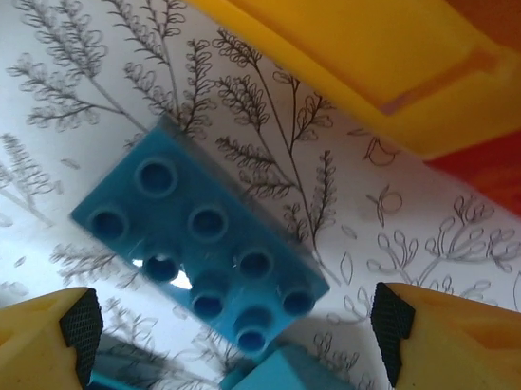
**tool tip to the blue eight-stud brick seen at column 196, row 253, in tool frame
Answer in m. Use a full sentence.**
The blue eight-stud brick seen at column 196, row 253 is 0.010 meters left, 0.012 meters up and 0.004 meters forward.

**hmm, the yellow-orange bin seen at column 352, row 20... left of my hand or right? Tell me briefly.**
Easy: right.

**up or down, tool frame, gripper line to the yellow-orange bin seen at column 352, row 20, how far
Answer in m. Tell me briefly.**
Just 0.067 meters up.

